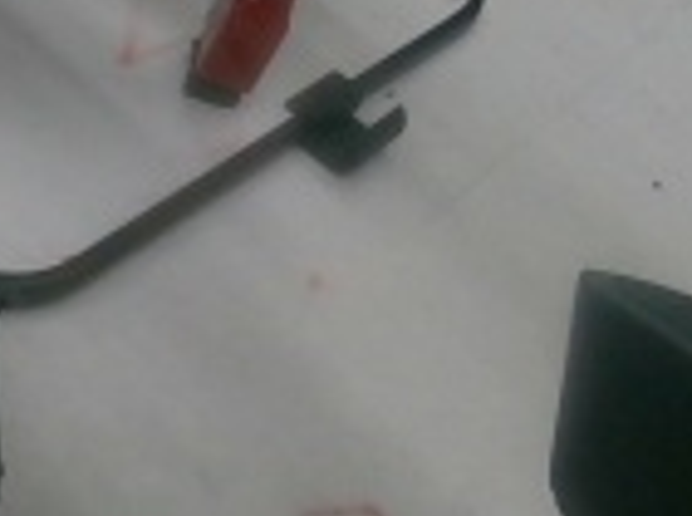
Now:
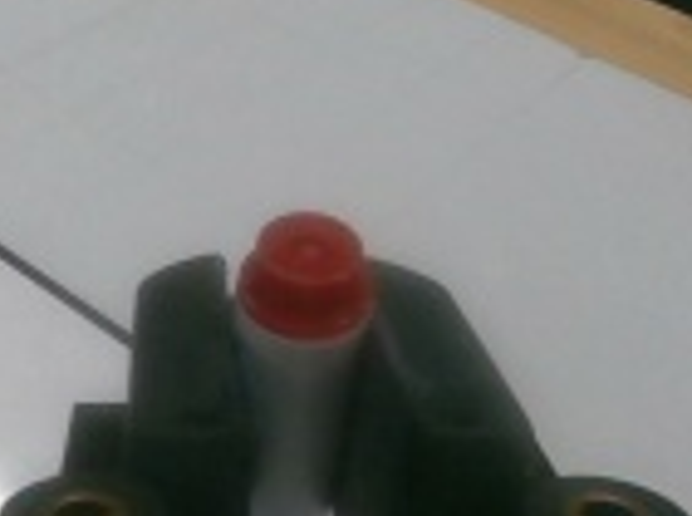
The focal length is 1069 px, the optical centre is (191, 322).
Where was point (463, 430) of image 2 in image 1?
on the gripper
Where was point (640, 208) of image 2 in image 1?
out of view
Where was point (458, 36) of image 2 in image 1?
out of view
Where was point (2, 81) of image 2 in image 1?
out of view
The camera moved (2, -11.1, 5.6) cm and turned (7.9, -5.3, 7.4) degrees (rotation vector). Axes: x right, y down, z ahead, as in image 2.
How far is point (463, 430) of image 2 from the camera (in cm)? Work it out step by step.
In image 1: it moves with the camera, so can't triangulate
Depth ≈ 7.7 cm
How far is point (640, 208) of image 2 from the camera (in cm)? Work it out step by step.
In image 1: out of view, so can't triangulate
Depth ≈ 29.7 cm
